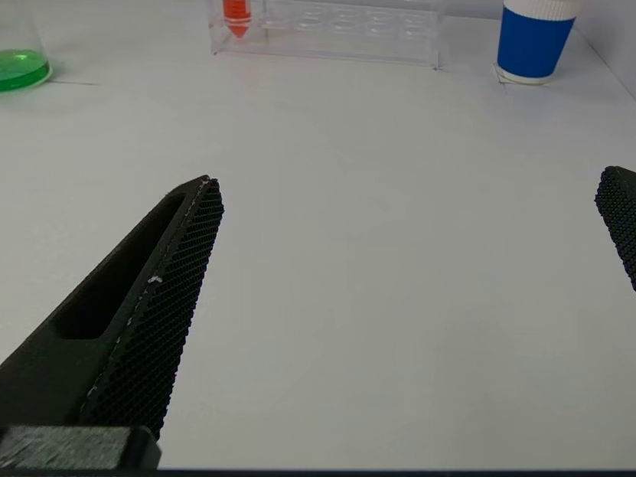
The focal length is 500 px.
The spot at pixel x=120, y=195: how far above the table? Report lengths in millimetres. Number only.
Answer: 0
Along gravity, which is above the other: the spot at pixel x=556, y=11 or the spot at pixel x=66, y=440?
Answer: spot at pixel x=66, y=440
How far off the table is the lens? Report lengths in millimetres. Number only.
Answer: 211
